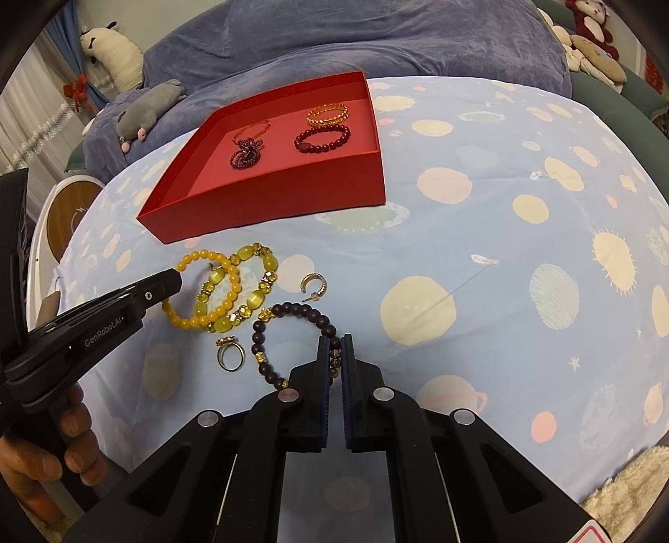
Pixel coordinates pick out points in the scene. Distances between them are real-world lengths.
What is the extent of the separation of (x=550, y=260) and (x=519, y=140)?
172mm

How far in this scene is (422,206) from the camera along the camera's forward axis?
0.620 ft

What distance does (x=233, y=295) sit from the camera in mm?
182

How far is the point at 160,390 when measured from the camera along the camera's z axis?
0.160 metres

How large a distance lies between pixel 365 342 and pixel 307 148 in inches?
8.48

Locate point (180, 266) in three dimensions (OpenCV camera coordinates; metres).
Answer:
(-0.134, -0.013, 0.195)

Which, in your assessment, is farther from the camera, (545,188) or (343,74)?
(343,74)

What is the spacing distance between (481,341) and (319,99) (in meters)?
0.370

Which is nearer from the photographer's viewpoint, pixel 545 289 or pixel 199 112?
pixel 545 289

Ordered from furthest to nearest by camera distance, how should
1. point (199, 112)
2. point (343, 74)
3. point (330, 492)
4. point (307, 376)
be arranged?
point (199, 112), point (343, 74), point (330, 492), point (307, 376)

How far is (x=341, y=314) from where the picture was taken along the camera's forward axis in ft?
0.528

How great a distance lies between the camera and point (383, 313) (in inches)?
6.10

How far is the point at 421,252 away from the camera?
17.0cm

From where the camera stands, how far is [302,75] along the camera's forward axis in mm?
660

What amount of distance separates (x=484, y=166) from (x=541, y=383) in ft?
0.632

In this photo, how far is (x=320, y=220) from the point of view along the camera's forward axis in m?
0.203

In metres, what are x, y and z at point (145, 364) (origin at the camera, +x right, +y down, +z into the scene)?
(-0.168, 0.074, 0.174)

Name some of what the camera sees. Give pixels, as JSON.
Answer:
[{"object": "dark bead bracelet", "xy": [292, 311]}]
